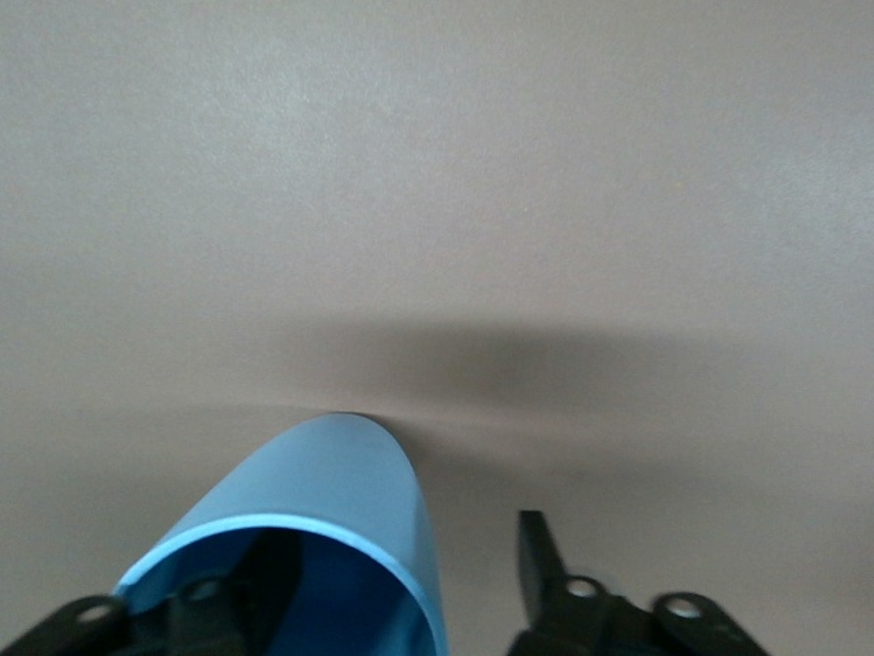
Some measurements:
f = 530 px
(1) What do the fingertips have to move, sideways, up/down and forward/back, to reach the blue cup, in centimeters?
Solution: left by 1.7 centimeters, then up by 2.7 centimeters, then back by 2.6 centimeters
